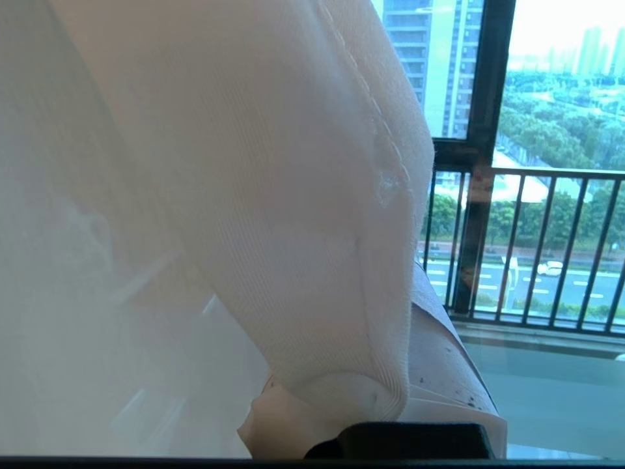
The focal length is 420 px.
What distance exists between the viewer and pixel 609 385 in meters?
0.83

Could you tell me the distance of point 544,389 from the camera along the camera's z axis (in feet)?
2.76

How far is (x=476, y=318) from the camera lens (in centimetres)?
94.9

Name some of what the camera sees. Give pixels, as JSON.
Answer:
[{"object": "white car", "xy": [549, 268]}, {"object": "black railing", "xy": [583, 247]}]

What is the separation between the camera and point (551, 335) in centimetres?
90.1

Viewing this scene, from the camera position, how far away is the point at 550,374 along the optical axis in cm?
85.6
